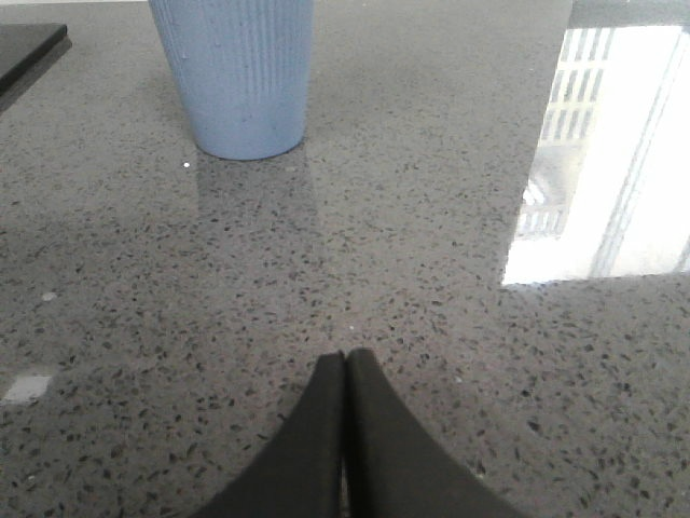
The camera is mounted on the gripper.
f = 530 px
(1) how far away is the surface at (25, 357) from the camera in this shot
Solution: ~16cm
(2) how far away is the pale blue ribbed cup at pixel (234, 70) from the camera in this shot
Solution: ~23cm
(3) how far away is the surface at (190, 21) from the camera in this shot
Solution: ~22cm
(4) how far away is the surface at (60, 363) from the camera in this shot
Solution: ~16cm
